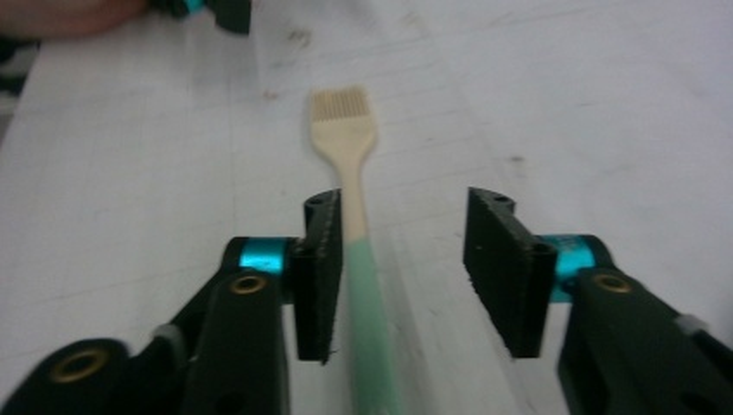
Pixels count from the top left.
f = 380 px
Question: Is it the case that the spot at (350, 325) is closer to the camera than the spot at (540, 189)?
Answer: yes

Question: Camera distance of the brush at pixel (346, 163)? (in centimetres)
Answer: approximately 18.2 cm

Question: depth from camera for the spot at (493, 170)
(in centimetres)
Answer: approximately 17.8 cm

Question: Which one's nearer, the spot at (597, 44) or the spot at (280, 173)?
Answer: the spot at (280, 173)

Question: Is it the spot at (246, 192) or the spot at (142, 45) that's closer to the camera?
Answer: the spot at (246, 192)

